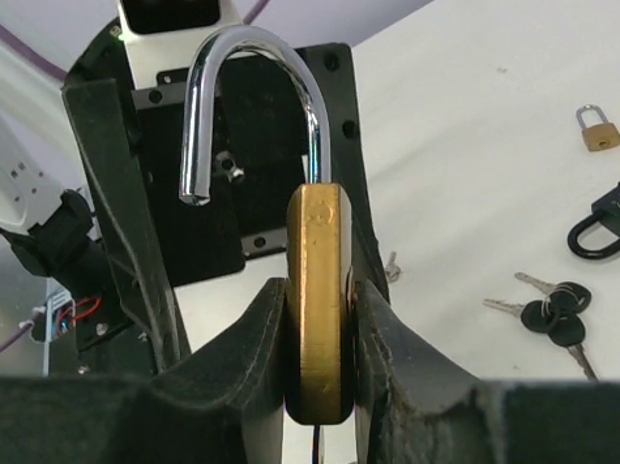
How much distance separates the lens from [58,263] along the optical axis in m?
0.58

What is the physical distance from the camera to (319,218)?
108 mm

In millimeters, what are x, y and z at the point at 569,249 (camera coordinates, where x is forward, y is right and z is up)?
(429, 222, -15)

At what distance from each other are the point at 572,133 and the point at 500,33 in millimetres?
259

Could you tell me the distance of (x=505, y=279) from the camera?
43.4 centimetres

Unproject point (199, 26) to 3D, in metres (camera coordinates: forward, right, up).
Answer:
(0.226, -0.049, 0.091)

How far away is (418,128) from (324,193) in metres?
0.55

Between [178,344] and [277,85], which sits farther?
[277,85]

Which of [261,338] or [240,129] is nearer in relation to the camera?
[261,338]

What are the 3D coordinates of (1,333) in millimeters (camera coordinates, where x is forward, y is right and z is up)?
(674, -402, -132)

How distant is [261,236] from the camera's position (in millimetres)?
256

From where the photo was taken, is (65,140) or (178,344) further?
(65,140)

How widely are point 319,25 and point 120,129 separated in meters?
0.76

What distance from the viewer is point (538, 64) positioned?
2.052ft

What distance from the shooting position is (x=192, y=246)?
0.24m

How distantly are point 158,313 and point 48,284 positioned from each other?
1.995 feet

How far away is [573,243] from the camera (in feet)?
1.37

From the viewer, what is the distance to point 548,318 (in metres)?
0.39

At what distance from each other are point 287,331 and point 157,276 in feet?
0.30

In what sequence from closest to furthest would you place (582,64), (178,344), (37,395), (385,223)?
(37,395), (178,344), (385,223), (582,64)

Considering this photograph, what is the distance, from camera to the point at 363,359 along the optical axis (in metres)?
0.09

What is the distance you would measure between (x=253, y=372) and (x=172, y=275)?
0.566 feet

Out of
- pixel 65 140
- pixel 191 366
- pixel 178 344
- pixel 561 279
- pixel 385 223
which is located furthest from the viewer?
pixel 385 223
